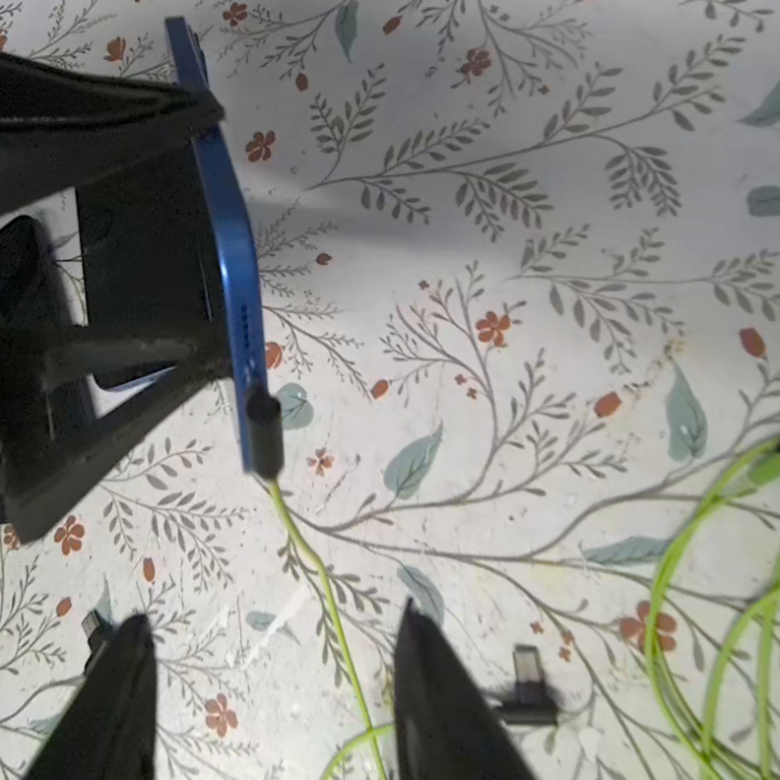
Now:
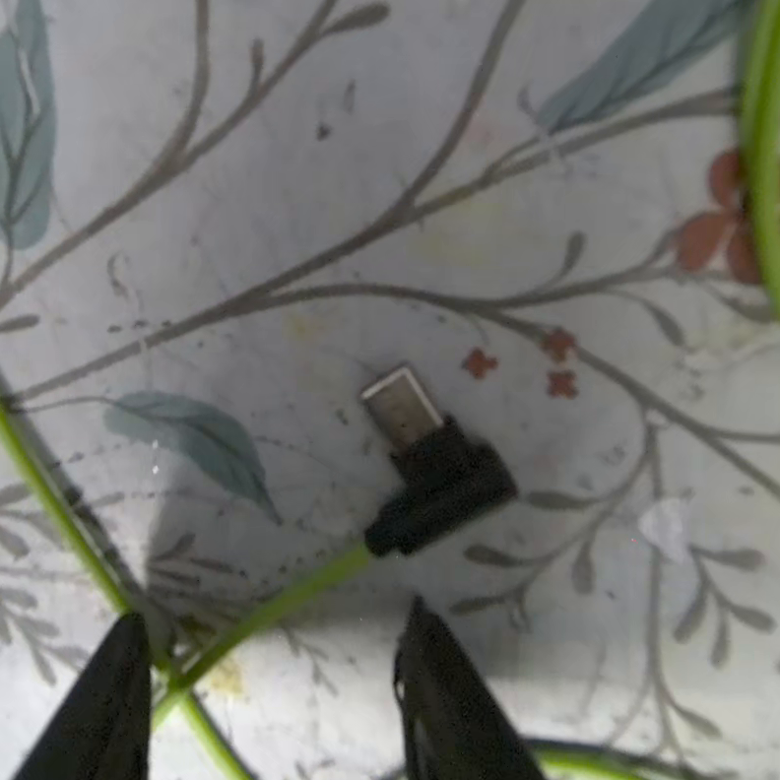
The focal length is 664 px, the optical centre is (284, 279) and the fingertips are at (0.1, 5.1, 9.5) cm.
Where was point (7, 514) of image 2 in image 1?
[345, 584]
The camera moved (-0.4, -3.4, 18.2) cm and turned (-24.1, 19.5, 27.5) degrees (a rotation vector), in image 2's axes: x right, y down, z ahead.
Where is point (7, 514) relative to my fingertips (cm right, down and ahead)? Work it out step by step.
Same point in image 1: (345, 584)
Lens distortion: small, but non-square pixels can throw off triangulation
Depth by eye: about 9.7 cm
Right of the camera: about -4.0 cm
Down from the camera: about 3.2 cm
From the fingertips = (right, down, depth) - fingertips = (-4.0, 3.2, 9.7) - (0.1, 5.1, 9.5) = (-4.1, -1.9, 0.2) cm
Between the fingers? maybe
